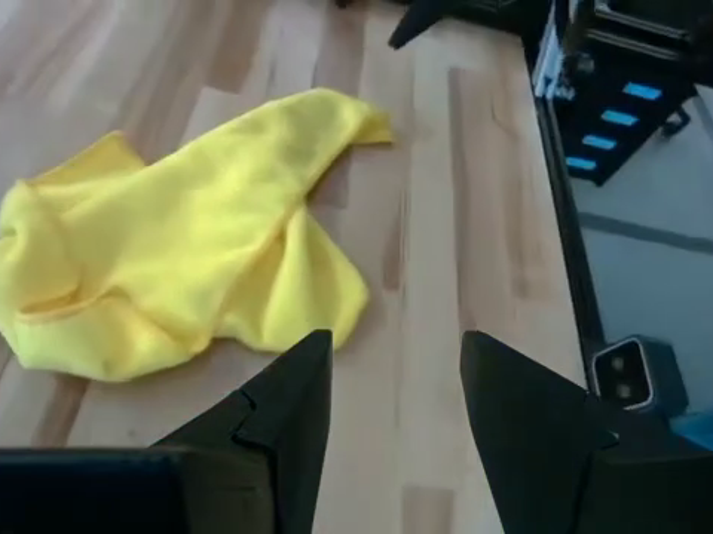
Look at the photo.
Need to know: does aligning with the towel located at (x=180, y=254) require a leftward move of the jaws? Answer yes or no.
Yes.

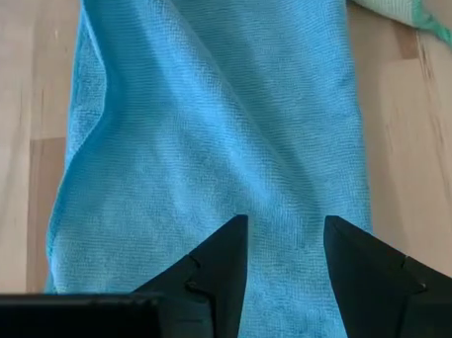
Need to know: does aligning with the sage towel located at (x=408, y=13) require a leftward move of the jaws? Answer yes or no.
No.

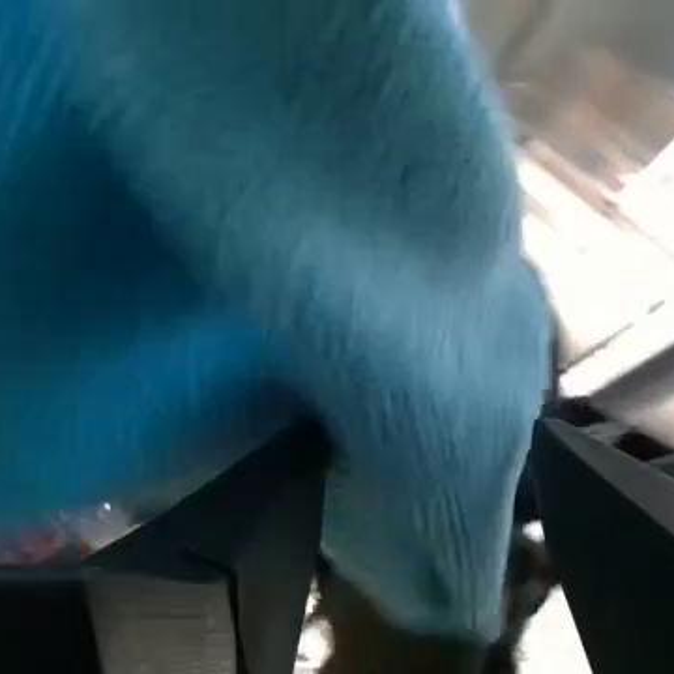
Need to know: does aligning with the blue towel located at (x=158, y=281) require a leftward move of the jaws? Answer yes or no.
Yes.

